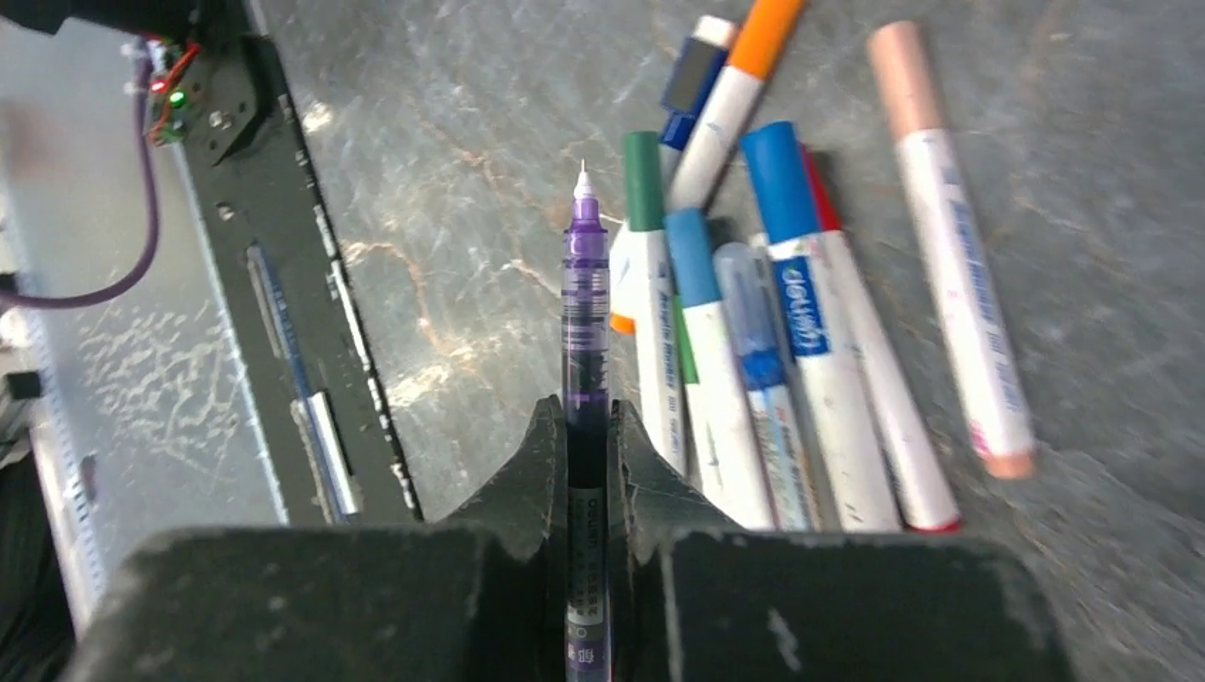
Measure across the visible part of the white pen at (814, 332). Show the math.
Real size ~ 1.6 cm
Edge pixels: (790, 339), (848, 323)
Size in pixels = sqrt((848 - 790)**2 + (339 - 323)**2) = 60 px
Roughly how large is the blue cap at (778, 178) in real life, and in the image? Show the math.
Real size ~ 3.0 cm
Edge pixels: (764, 126), (795, 236)
Size in pixels = sqrt((795 - 764)**2 + (236 - 126)**2) = 114 px
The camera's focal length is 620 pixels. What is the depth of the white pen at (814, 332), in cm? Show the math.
Depth = focal length * real size / size in pixels = 620 * 1.6 / 60 = 16.5 cm
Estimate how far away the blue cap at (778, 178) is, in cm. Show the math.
Depth = focal length * real size / size in pixels = 620 * 3.0 / 114 = 16.3 cm
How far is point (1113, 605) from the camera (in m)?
0.154
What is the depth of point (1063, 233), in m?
0.153
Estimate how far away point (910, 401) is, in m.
0.170
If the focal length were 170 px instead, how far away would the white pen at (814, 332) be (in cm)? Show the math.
Depth = focal length * real size / size in pixels = 170 * 1.6 / 60 = 4.5 cm
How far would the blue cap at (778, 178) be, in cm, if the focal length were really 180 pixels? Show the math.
Depth = focal length * real size / size in pixels = 180 * 3.0 / 114 = 4.7 cm
